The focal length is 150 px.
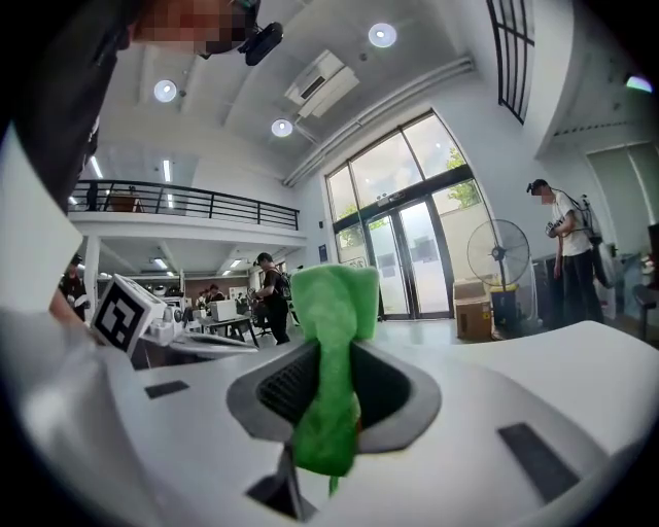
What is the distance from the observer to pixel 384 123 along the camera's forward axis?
298.1 centimetres

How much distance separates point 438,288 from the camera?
267.3 cm

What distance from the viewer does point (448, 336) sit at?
6.194 ft

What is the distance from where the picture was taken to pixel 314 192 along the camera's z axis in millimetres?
4622

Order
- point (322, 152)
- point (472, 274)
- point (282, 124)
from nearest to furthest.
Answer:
point (472, 274)
point (282, 124)
point (322, 152)

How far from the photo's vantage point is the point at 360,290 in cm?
11.5

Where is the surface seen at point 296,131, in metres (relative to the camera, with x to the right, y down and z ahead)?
(-1.216, -3.967, 3.850)

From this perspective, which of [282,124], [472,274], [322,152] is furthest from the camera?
[322,152]

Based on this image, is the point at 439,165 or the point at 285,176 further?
the point at 285,176

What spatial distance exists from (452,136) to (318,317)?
158.33 inches

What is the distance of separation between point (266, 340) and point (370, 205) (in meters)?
4.100

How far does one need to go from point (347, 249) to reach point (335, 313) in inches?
160.29

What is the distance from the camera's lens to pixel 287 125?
9.945 feet

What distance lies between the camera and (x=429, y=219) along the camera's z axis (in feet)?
9.069

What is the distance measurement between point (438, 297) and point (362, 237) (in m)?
2.178

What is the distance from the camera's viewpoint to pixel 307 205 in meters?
4.833

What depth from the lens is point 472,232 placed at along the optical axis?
2.246 meters

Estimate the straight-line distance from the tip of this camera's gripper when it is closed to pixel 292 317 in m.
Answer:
4.793

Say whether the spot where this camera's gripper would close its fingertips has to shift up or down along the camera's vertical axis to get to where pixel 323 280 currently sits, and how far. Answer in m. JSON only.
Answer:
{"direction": "up", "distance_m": 0.038}

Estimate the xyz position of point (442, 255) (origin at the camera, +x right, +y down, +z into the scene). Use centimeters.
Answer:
(201.2, -9.3, 259.8)

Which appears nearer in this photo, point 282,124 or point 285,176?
point 282,124

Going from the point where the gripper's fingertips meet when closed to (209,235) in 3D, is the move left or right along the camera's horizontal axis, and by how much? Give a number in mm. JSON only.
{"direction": "left", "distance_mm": 2812}

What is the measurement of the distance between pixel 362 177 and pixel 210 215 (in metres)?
3.982

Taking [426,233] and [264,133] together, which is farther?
[264,133]

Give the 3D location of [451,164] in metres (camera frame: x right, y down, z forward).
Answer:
(2.311, -1.932, 2.367)

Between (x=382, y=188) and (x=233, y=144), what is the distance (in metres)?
4.610

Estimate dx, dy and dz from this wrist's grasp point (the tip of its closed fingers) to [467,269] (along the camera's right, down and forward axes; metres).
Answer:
(2.391, 0.100, 2.191)
